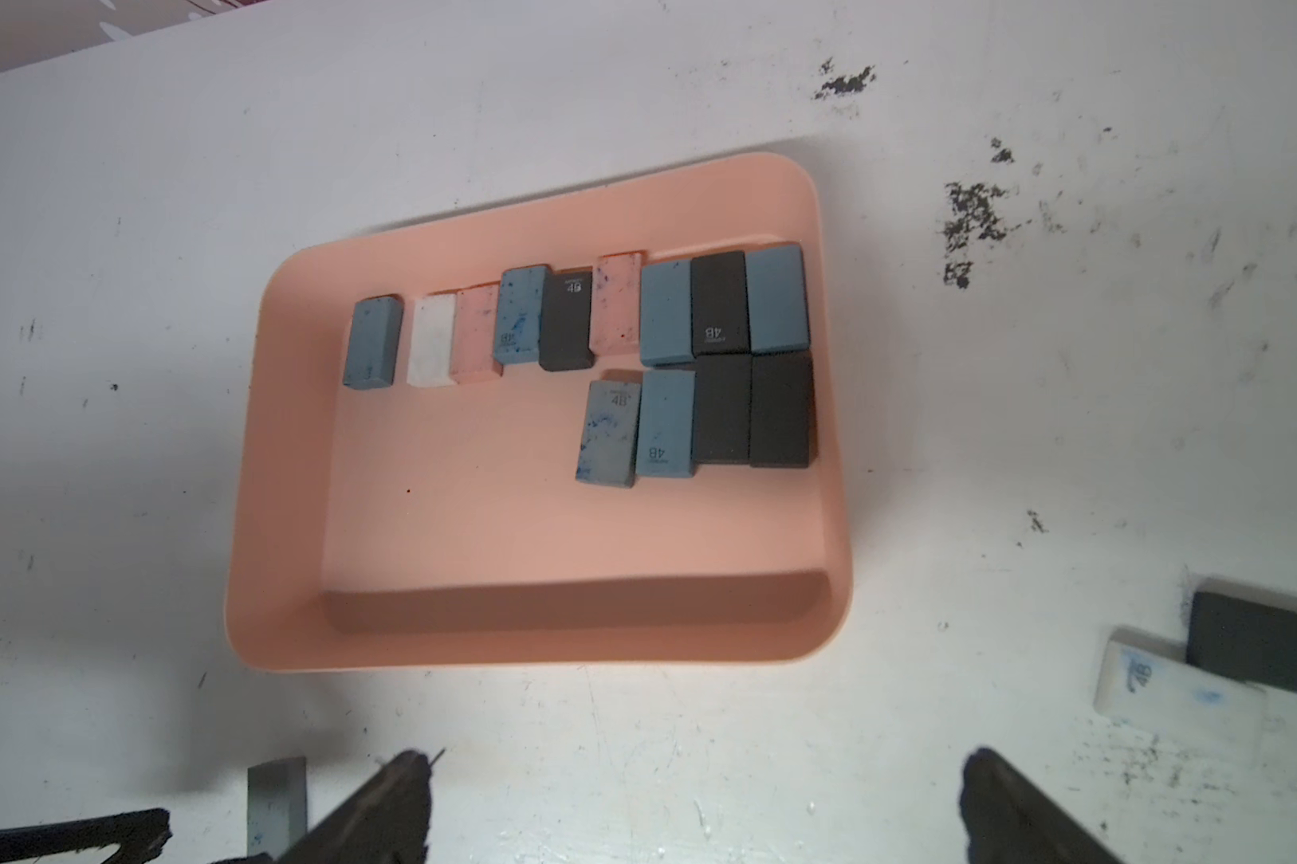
What's the length of the vector from the salmon-pink storage box @ x=540, y=647 to the black eraser @ x=1276, y=649?
26.3cm.

Before I do anything, I need to know how wide the white eraser @ x=1179, y=687 is.
2.4cm.

Looking at this photo, what's the depth of the black eraser @ x=1276, y=649?
18.0cm.

